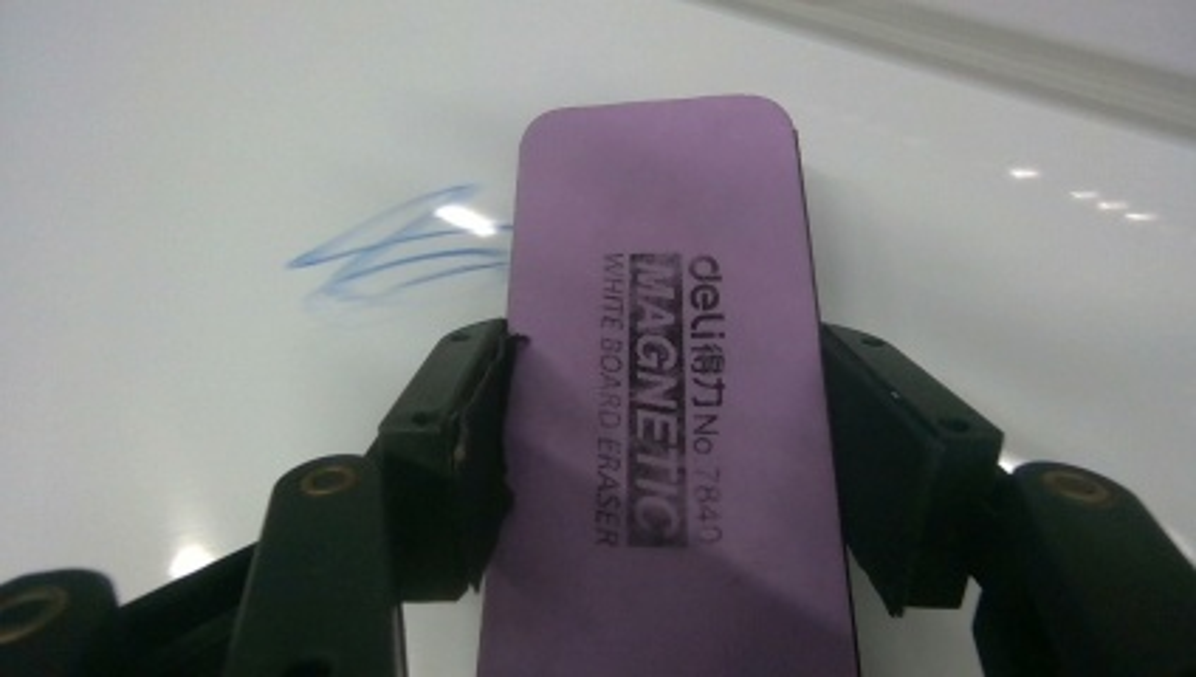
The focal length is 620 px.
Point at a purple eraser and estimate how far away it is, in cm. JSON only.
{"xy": [667, 574], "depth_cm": 7.6}
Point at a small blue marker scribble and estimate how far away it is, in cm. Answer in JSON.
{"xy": [413, 246], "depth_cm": 14.2}
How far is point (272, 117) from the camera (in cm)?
16.1
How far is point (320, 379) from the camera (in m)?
0.13
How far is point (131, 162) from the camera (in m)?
0.16
